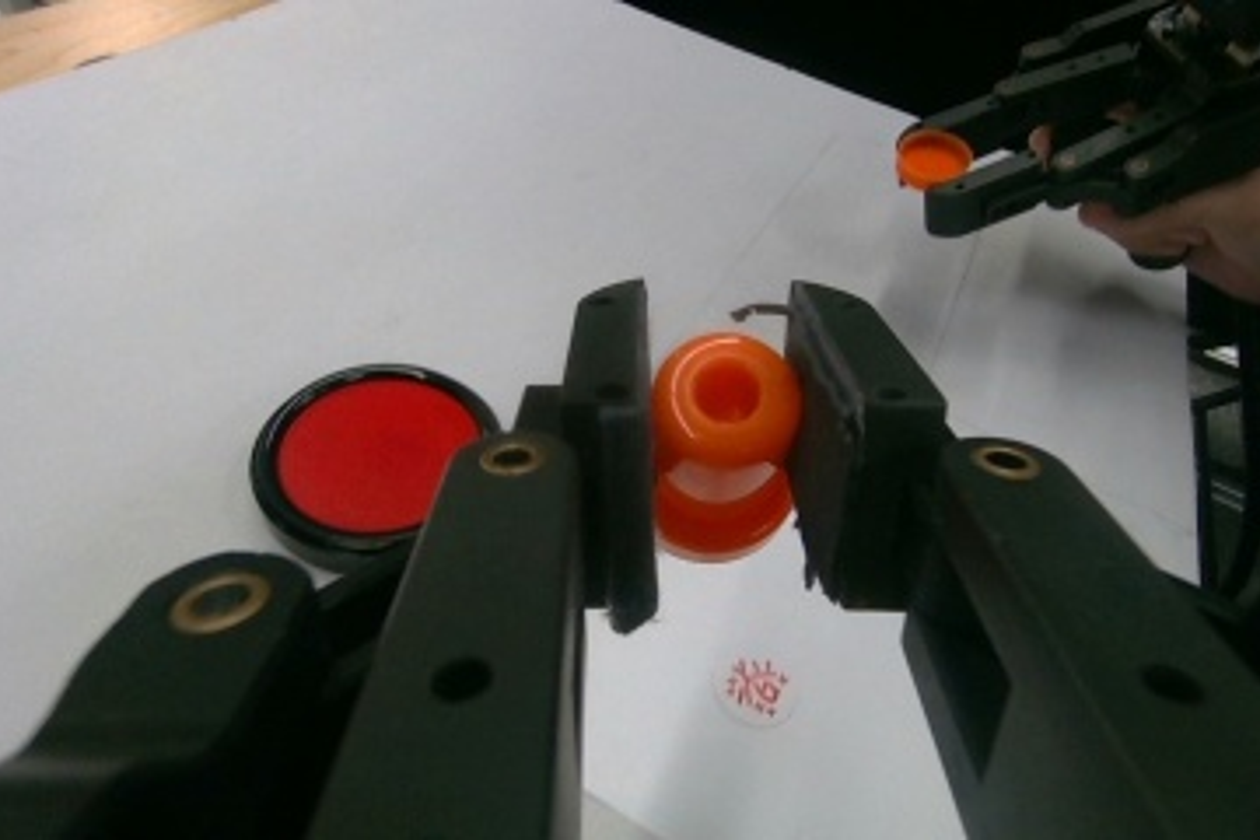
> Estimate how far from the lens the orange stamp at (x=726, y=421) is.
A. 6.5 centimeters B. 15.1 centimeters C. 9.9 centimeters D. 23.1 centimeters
C.
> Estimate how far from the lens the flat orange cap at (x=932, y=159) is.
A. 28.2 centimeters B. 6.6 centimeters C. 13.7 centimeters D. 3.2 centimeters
A.
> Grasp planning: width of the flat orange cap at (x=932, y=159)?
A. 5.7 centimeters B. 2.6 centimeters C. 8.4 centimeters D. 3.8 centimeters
B.
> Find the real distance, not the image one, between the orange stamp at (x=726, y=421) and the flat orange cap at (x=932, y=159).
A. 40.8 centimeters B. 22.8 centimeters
B.
